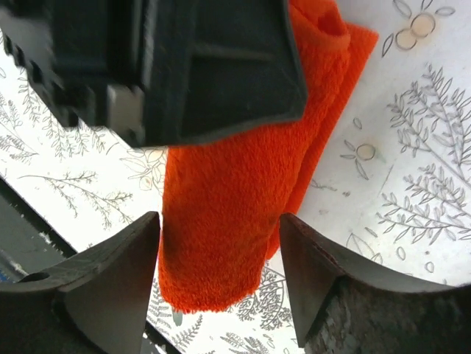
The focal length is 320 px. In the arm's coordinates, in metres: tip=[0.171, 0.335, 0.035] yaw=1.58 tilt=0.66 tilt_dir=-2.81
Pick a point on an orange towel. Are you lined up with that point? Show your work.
Orange towel: pixel (238, 178)
Where the gripper would land if lowered vertically: (218, 218)
Error right in the image ≈ 0.012 m
Error up in the image ≈ 0.023 m
Image right, in the arm's axes = (cos(yaw), sin(yaw)) = (cos(1.58), sin(1.58)) = (-0.009, 1.000)
Image up, in the arm's axes = (-sin(yaw), cos(yaw)) = (-1.000, -0.009)
Move = error right × image right + error up × image up = 0.012 × (-0.009, 1.000) + 0.023 × (-1.000, -0.009) = (-0.023, 0.012) m
New position = tip + move = (0.171, 0.335) + (-0.023, 0.012) = (0.148, 0.347) m
Length of the move = √((-0.023)² + 0.012²) = 0.026 m
Lined up (within 0.02 m)? 0.026 ≥ 0.02, so no
